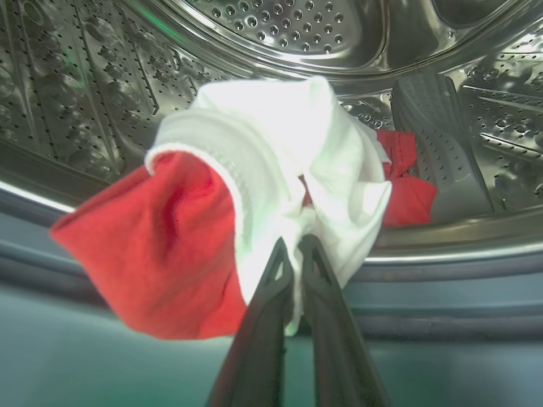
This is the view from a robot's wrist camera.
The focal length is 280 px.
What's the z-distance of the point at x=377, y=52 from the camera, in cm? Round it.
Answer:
31
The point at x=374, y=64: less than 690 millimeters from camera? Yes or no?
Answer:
Yes.
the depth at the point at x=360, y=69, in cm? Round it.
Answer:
33
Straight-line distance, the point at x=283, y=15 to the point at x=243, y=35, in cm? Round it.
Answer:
5
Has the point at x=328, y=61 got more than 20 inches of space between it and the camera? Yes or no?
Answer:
No.
